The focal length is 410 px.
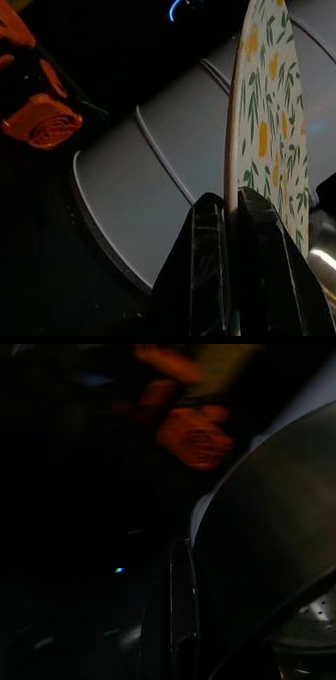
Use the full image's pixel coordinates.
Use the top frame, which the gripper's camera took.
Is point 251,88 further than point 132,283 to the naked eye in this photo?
No

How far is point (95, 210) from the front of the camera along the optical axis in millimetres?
431

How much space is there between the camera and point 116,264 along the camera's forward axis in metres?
0.43

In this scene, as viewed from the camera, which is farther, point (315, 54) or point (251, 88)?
point (315, 54)

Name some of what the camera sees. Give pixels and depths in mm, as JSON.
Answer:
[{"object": "plate", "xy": [267, 140], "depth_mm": 144}]

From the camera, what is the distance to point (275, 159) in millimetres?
155

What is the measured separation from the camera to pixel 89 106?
55.1 cm

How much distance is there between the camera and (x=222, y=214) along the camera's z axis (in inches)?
3.62

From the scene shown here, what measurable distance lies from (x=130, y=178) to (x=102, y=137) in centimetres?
7.6

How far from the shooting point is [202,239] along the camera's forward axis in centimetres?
8.1

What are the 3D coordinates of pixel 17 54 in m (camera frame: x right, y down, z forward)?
(-0.133, -0.101, 0.370)

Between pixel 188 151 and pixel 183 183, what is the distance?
34 millimetres

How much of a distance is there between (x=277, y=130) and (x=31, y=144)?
34.0 centimetres

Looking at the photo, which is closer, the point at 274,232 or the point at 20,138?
the point at 274,232

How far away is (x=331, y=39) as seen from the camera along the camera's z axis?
15.66 inches

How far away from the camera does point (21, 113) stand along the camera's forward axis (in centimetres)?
38.6

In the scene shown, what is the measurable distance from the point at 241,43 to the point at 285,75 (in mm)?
70

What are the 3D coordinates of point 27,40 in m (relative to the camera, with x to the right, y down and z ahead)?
(-0.126, -0.115, 0.373)
